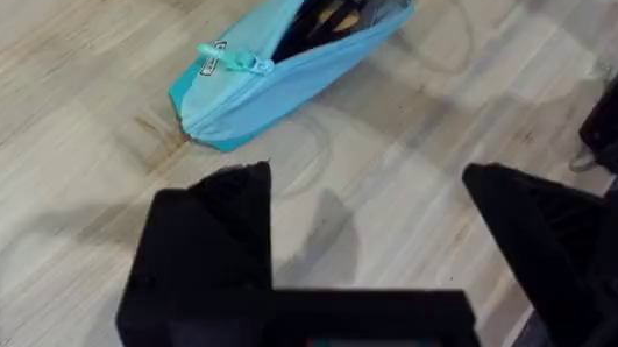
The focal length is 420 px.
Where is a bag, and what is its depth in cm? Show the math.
Position in the image: (313, 30)
Opposite edges: (257, 7), (317, 92)
Size in the image = √((317 − 257)² + (92 − 7)²) = 104 px
Real size ≈ 9.1 cm
Depth = focal length × real size ÷ size in the image = 420 × 9.1 ÷ 104 = 36.8 cm
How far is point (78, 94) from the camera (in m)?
0.357
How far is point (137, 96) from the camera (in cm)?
37.0
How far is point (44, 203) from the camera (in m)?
0.333
